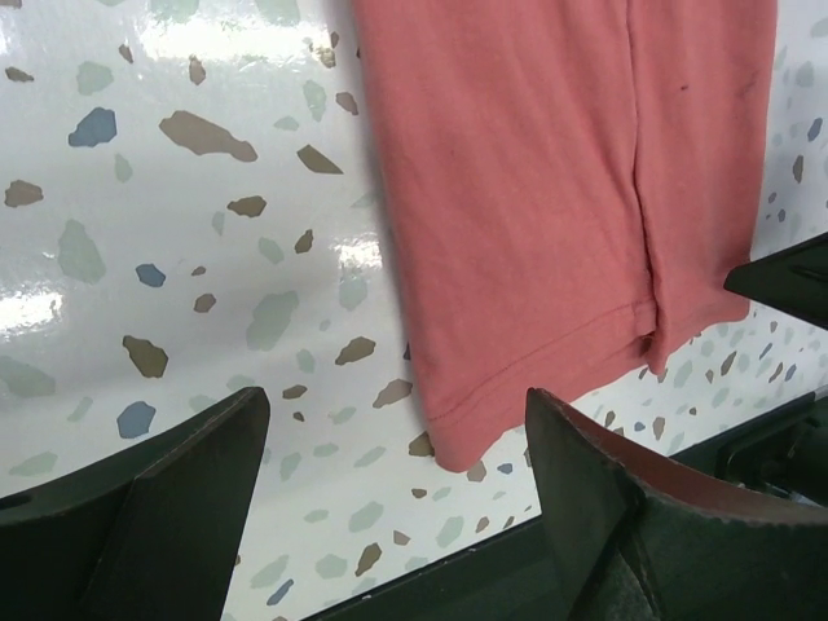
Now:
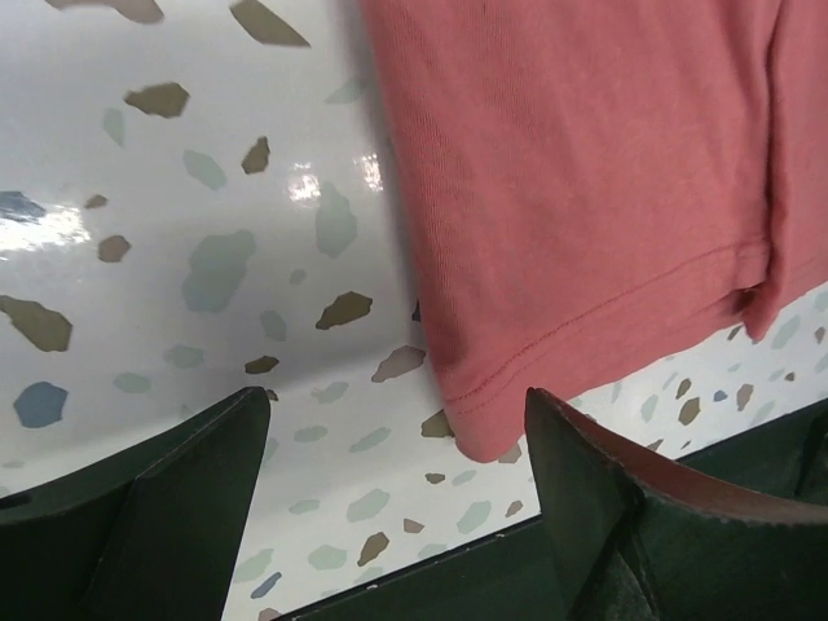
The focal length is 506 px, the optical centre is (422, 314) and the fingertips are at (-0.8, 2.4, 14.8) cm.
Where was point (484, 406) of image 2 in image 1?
[458, 423]
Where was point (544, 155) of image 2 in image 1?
[492, 241]
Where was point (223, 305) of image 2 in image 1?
[272, 345]
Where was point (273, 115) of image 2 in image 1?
[317, 215]
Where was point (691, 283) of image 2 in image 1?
[604, 332]
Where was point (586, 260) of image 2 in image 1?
[526, 314]
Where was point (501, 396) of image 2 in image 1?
[470, 416]
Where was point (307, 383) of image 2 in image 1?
[326, 407]
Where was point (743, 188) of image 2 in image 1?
[632, 263]
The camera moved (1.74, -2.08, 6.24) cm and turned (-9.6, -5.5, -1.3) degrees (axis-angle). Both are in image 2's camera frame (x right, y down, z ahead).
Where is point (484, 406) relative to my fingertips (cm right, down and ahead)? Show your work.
Same point in image 1: (458, 423)
Lens distortion: small
Without the rotation = (458, 423) rotated by (9.6, 5.5, 1.3) degrees = (505, 339)
Parallax in y = 339 − 406 = -67 px
Pixels from centre = 339 − 314 = 25 px
Depth = (focal length × move down − pixels from centre × move ahead) ÷ parallax = (506 × (-2.08) − 25 × 6.24) ÷ (-67) = (-1052.48 − 156) ÷ (-67) = -1208.48 ÷ (-67) = 18.0 cm
Right of the camera = (x − centre x) × depth ÷ focal length = (484 − 422) × 18.0 ÷ 506 = 2.2 cm
Down from the camera = (y − centre y) × depth ÷ focal length = (406 − 314) × 18.0 ÷ 506 = 3.3 cm
From the fingertips = (right, down, depth) − fingertips = (2.2, 3.3, 18.0) − (-0.8, 2.4, 14.8) = (3.0, 0.9, 3.2) cm
Would closing now pinch that exact spot? no
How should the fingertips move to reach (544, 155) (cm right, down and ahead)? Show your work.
Same point in image 1: (492, 241)
Lens distortion: small
Without the rotation = (492, 241) rotated by (9.6, 5.5, 1.3) degrees = (549, 151)
Parallax in x = 549 − 544 = 5 px, too small to triangulate
Depth ≈ 16.2 cm
Right of the camera = (x − centre x) × depth ÷ focal length = (544 − 422) × 16.2 ÷ 506 = 3.9 cm
Down from the camera = (y − centre y) × depth ÷ focal length = (155 − 314) × 16.2 ÷ 506 = -5.1 cm
From the fingertips = (right, down, depth) − fingertips = (3.9, -5.1, 16.2) − (-0.8, 2.4, 14.8) = (4.7, -7.5, 1.4) cm
Would closing now pinch that exact spot? no
